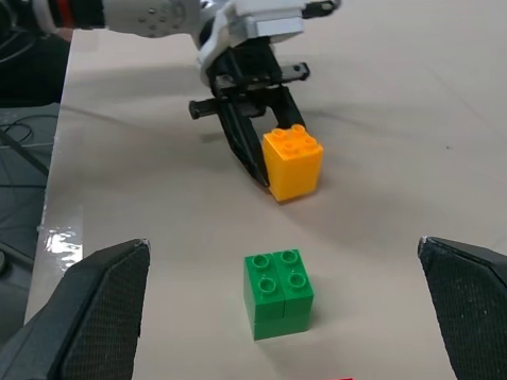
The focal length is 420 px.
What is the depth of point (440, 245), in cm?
9.2
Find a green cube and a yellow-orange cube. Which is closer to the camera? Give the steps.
Green cube: pixel (291, 273), depth ≈ 18.8 cm
Yellow-orange cube: pixel (291, 153), depth ≈ 24.3 cm
Comparison: 18.8 < 24.3
Closer to the camera: green cube
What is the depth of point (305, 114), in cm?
33.5
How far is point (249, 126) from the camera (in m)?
0.269
